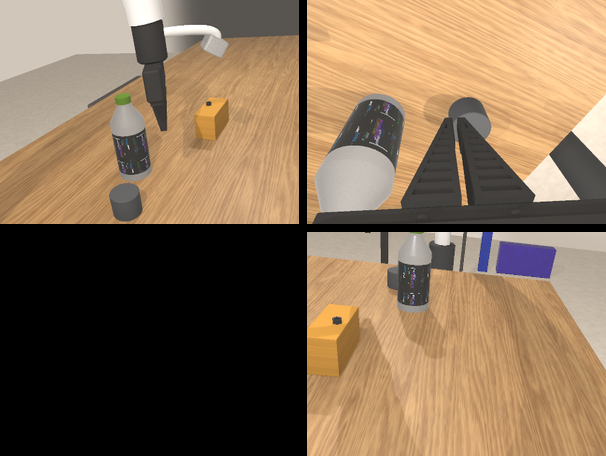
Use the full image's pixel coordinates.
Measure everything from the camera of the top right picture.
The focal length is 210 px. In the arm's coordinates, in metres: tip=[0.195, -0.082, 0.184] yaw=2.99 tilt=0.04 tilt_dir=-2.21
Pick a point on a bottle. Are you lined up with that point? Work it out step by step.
Bottle: at (362, 157)
Spot straight below the gripper: (443, 59)
Gap right in the picture ≈ -0.074 m
Gap up in the picture ≈ -0.045 m
Picture right, in the arm's axes = (cos(yaw), sin(yaw)) = (cos(2.99), sin(2.99)) = (-0.989, 0.151)
Picture up, in the arm's axes = (-sin(yaw), cos(yaw)) = (-0.151, -0.989)
Move = gap right × picture right + gap up × picture up = -0.074 × (-0.989, 0.151) + (-0.045) × (-0.151, -0.989) = (0.080, 0.033) m
Target = tip + move = (0.195, -0.082) + (0.080, 0.033) = (0.275, -0.049) m
Distance to move = √(0.080² + 0.033²) = 0.087 m
Lined up (within 0.02 m)? 0.087 ≥ 0.02, so no
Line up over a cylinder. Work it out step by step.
Cylinder: at (471, 114)
Spot straight below the gripper: (443, 59)
Gap right in the picture ≈ 0.031 m
Gap up in the picture ≈ -0.054 m
Picture right, in the arm's axes = (cos(yaw), sin(yaw)) = (cos(2.99), sin(2.99)) = (-0.989, 0.151)
Picture up, in the arm's axes = (-sin(yaw), cos(yaw)) = (-0.151, -0.989)
Move = gap right × picture right + gap up × picture up = 0.031 × (-0.989, 0.151) + (-0.054) × (-0.151, -0.989) = (-0.023, 0.058) m
Target = tip + move = (0.195, -0.082) + (-0.023, 0.058) = (0.172, -0.024) m
Distance to move = √((-0.023)² + 0.058²) = 0.062 m
Lined up before moving (within 0.02 m)? 0.062 ≥ 0.02, so no
